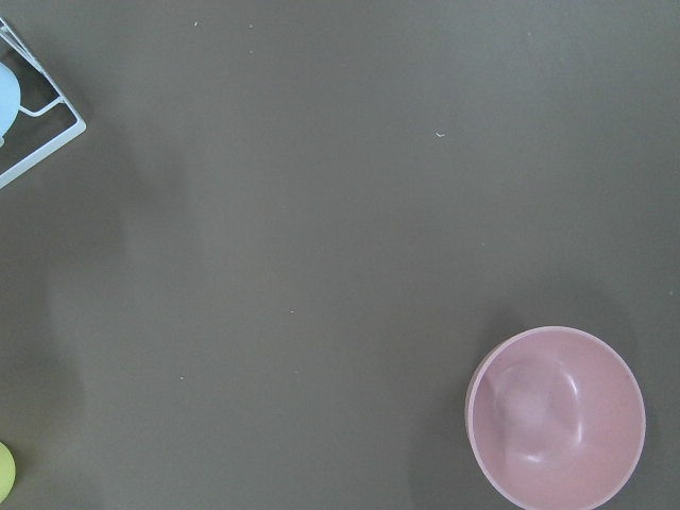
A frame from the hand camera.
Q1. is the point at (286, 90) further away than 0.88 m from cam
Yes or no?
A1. no

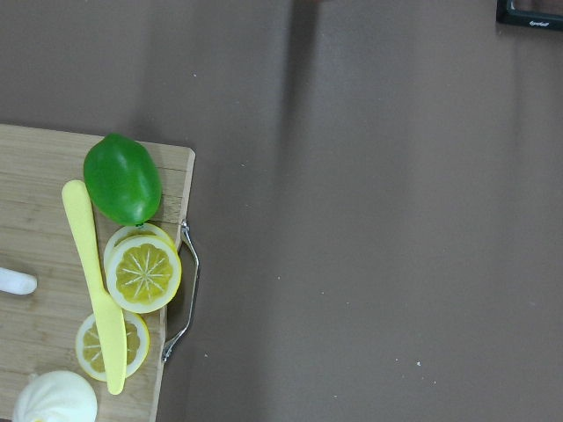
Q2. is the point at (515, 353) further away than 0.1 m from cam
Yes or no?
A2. yes

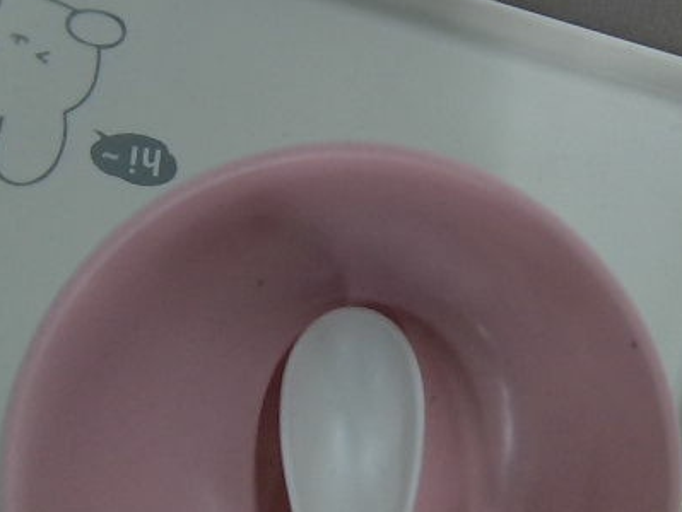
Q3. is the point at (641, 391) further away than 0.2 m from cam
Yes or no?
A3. no

